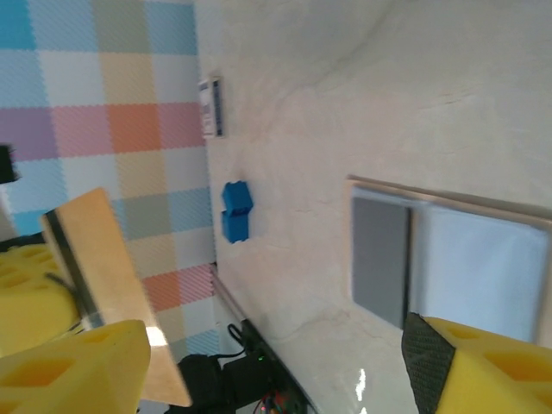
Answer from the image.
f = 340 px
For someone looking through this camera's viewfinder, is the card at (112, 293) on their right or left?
left
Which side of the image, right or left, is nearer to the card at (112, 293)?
left
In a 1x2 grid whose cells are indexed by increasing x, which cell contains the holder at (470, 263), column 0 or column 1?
column 1
